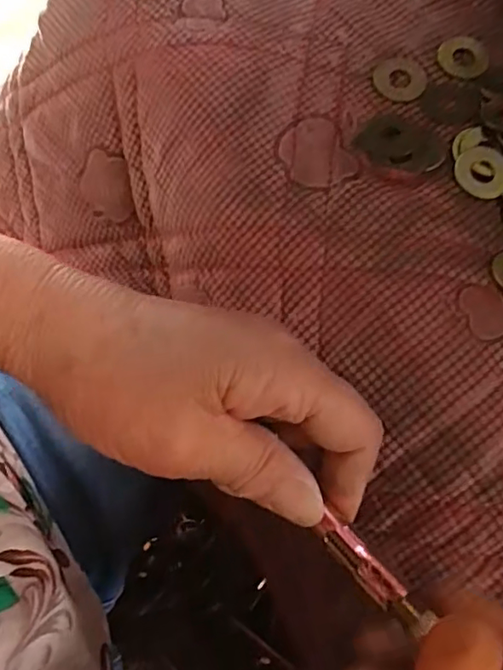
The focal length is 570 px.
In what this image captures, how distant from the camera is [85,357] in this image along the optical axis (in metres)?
0.168

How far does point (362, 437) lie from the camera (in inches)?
7.11

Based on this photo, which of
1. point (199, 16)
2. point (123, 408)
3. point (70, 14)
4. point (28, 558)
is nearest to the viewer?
point (123, 408)

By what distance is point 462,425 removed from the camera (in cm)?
21.5

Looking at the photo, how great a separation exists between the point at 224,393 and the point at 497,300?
0.129m

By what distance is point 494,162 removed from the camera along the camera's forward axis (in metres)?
0.255

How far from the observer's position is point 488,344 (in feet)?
0.735

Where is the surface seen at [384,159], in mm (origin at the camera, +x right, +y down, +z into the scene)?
(59, -77, 255)

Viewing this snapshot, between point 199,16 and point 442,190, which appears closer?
point 442,190

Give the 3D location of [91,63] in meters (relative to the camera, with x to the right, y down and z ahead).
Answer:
(-0.083, -0.141, 0.301)

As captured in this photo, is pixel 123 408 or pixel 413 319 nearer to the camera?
pixel 123 408

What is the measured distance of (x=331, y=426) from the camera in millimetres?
179

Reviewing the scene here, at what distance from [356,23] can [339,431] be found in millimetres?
215

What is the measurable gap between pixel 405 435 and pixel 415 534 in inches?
1.48

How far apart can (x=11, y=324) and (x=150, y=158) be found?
0.136 meters

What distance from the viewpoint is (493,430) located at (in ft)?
0.706

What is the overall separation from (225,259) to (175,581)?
0.383 m

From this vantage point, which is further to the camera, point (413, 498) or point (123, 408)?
point (413, 498)

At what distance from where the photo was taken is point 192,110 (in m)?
0.263

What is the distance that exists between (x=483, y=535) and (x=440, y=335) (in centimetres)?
7.6

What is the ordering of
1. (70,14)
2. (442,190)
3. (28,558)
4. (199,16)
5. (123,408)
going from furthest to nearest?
(70,14) > (199,16) > (442,190) > (28,558) > (123,408)

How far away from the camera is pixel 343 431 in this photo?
0.179m

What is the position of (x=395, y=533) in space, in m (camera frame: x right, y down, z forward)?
(0.055, 0.077, 0.220)
